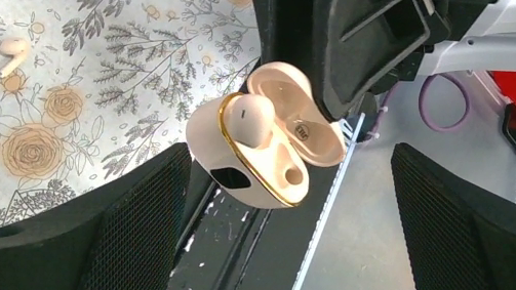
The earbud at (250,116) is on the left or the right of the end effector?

left

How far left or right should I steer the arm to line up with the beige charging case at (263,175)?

1.1 cm left.

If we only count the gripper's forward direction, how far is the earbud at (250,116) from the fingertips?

Something like 0.8 cm.

